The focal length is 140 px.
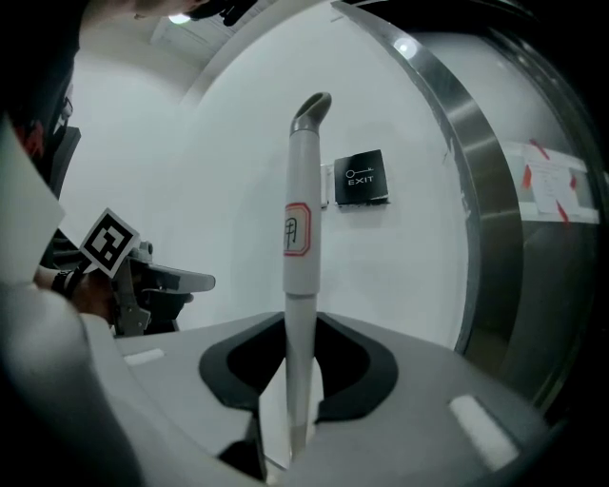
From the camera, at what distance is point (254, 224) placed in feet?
1.168

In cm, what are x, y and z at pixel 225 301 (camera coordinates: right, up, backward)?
(-25.8, -19.2, -40.8)

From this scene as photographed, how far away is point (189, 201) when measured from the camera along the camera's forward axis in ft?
2.194

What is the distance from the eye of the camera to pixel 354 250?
0.221m

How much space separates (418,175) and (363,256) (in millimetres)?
152

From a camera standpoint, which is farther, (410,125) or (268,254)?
(268,254)

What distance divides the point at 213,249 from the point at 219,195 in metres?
0.203

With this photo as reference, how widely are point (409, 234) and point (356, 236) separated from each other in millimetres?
80

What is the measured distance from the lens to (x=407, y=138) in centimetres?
17.8

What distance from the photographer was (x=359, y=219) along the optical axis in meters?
0.222

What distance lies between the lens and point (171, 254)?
0.757 metres

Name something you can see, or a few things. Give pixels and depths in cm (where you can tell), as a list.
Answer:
- broom [302, 191]
- red-outlined label [297, 231]
- exit sign [362, 178]: 21.3 cm

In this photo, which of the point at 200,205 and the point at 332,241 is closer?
the point at 332,241

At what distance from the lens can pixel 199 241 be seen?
549 millimetres

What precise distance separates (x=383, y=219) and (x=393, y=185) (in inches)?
2.20

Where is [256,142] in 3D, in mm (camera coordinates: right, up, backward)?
(-156, 321, -392)

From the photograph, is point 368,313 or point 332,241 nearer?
point 368,313

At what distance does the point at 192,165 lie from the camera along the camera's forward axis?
0.681m
